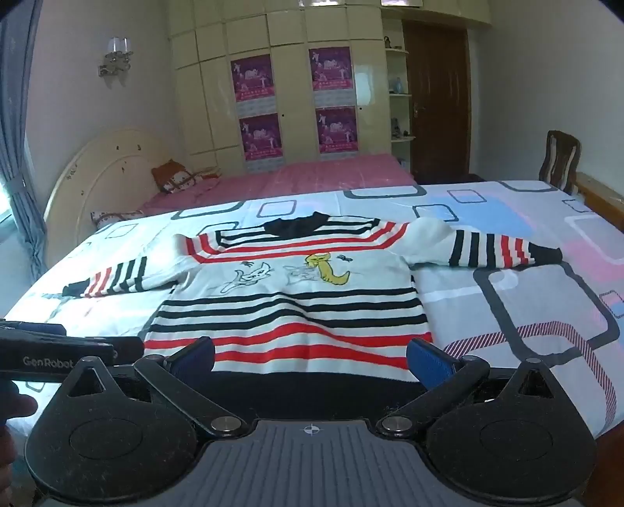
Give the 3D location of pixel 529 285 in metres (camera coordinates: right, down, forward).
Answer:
(0.373, 0.028, 0.400)

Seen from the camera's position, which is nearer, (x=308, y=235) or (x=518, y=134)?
(x=308, y=235)

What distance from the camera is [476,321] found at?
1.179ft

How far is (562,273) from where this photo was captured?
409 millimetres

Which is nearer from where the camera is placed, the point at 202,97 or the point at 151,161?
the point at 151,161

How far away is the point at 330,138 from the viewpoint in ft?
8.570

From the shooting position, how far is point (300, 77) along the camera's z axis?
89.22 inches

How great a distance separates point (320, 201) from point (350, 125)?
2147 mm

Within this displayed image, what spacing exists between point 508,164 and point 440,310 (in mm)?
2983

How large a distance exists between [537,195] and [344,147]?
220.0cm

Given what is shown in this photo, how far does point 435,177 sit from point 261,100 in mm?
2108

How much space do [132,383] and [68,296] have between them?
688 mm

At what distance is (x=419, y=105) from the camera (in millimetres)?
2771

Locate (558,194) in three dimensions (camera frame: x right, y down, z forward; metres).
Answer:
(0.852, -0.263, 0.718)

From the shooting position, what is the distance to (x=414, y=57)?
245.1cm

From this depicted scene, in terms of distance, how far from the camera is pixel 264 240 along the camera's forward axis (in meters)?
0.637

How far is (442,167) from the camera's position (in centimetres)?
317.2

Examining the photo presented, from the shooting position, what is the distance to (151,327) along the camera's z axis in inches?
16.12

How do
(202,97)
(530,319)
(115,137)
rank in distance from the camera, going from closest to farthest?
(530,319) → (115,137) → (202,97)

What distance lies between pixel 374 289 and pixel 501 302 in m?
0.208

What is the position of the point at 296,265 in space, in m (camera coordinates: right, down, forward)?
(-0.031, -0.009, 0.535)

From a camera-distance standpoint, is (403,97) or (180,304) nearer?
(180,304)

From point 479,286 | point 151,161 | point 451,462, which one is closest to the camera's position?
point 451,462
